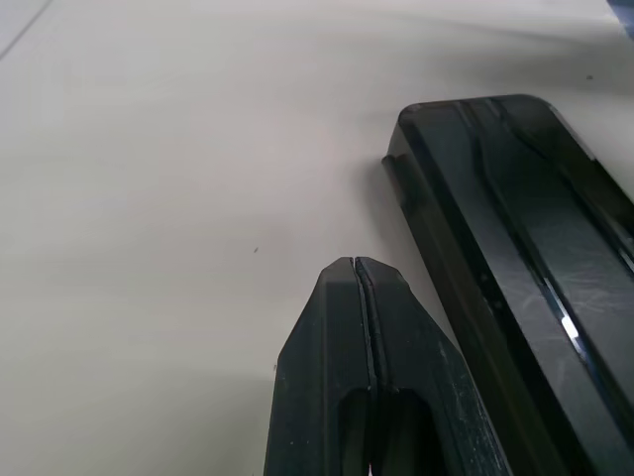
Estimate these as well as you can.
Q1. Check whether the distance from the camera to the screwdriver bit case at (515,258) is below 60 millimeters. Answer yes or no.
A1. no

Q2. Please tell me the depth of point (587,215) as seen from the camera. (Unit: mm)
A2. 145 millimeters.

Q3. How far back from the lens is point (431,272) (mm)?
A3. Approximately 155 millimeters.

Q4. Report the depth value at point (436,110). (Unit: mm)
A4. Close to 172 millimeters.

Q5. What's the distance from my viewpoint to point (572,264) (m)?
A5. Its depth is about 0.131 meters.

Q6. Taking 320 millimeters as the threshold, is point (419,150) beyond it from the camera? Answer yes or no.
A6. no

